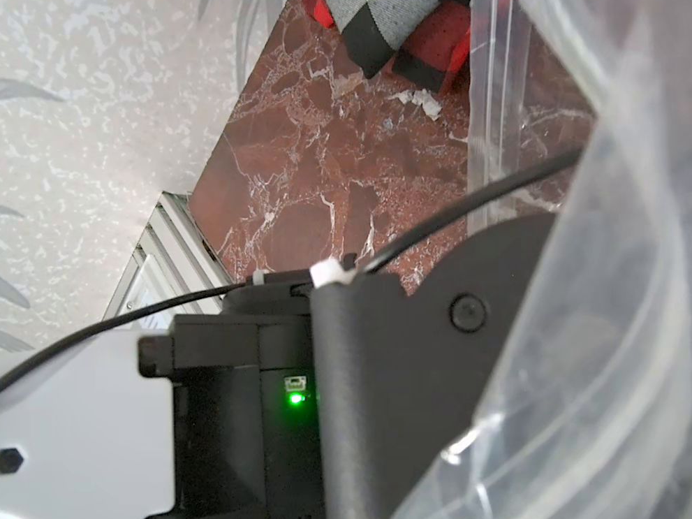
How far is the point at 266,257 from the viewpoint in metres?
0.47

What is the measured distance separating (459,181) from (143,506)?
0.29 meters

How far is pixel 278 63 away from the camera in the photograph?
512mm

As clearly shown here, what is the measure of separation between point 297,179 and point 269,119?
80 mm

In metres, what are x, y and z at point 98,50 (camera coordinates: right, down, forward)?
(-0.236, -0.185, 0.516)

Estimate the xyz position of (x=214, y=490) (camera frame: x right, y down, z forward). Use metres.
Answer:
(-0.036, 0.061, 0.131)

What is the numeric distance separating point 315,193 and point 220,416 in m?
0.32

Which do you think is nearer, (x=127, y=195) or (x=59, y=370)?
(x=59, y=370)

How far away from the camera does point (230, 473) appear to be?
13.3cm

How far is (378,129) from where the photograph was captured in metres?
0.41

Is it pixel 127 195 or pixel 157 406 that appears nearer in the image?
pixel 157 406

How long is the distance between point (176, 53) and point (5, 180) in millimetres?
211

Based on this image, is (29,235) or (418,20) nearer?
(418,20)

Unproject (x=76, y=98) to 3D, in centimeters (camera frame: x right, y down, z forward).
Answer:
(-26.5, -14.5, 52.7)

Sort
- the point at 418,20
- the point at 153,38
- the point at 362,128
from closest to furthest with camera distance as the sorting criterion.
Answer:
the point at 418,20, the point at 362,128, the point at 153,38

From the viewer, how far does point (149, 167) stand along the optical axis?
0.60 m

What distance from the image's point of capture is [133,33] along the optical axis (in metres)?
0.52

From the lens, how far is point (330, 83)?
45.5cm

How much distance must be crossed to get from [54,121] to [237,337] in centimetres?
48.1

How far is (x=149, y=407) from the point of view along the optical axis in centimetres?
13.0

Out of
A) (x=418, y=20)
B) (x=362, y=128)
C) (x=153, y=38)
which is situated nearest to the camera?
(x=418, y=20)

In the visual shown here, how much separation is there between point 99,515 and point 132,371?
34 millimetres

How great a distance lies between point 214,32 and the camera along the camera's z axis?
56.3 cm
